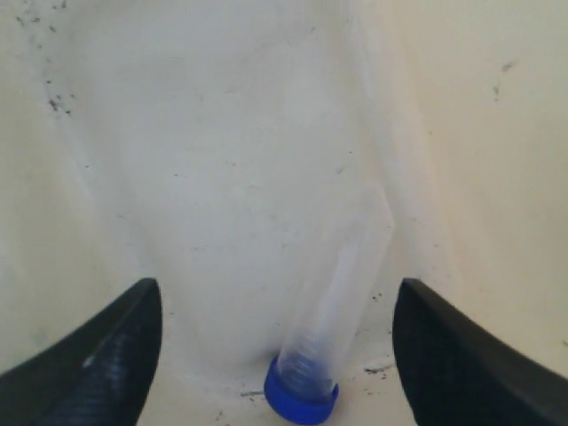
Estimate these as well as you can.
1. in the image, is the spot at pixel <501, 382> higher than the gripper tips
no
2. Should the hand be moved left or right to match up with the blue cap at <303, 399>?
right
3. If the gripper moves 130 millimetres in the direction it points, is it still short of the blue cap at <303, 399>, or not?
no
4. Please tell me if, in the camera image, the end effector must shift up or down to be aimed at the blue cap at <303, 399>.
down
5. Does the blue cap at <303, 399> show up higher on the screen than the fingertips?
no
